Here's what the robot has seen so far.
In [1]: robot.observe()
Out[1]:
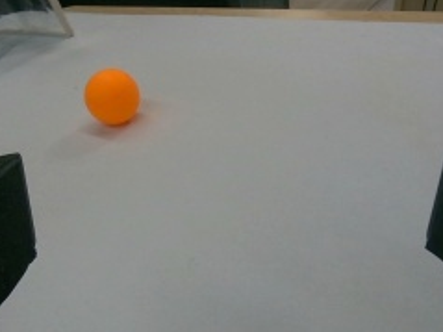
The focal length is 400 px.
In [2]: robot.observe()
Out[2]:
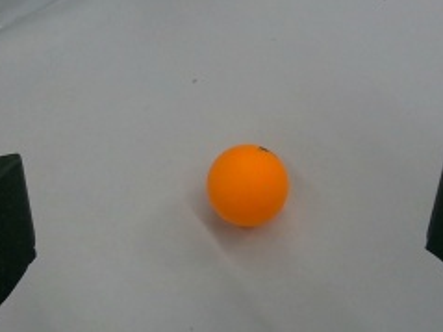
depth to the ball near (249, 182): 18.6 cm
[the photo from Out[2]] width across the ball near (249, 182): 4.0 cm
